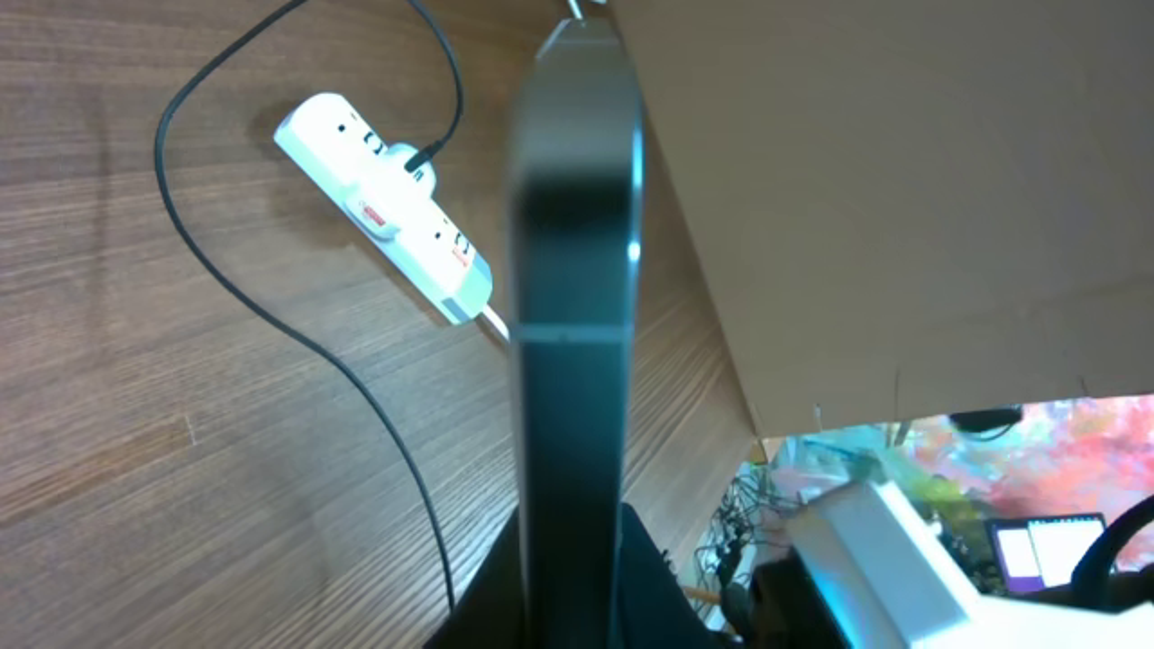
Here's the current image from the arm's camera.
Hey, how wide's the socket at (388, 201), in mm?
71 millimeters

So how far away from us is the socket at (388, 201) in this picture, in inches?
16.3 inches

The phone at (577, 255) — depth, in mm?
48 millimeters

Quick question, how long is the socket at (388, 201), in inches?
8.0 inches

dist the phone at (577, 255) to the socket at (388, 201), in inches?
15.8 inches

